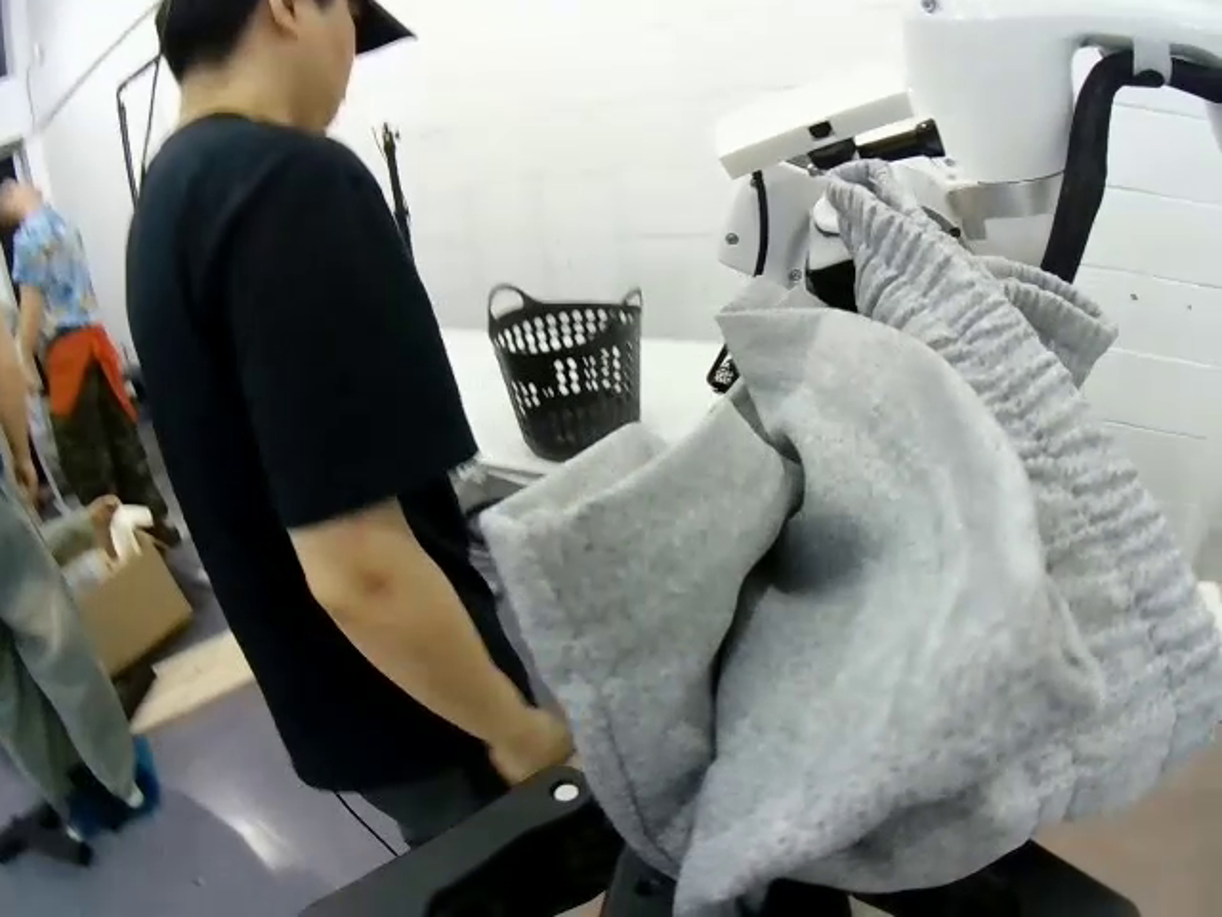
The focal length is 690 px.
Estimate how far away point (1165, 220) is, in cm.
118.1
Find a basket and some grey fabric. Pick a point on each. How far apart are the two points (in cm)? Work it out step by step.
Basket: pixel (566, 354), depth ≈ 98.2 cm
Grey fabric: pixel (62, 711), depth ≈ 127.6 cm
Difference across the image ≈ 154.2 cm
Depth difference = 127.6 - 98.2 = 29.4 cm
Straight-line distance = √(difference across the image² + depth difference²) = √(154.2² + 29.4²) = 157.0 cm
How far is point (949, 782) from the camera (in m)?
0.064
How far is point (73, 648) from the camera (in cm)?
129.3
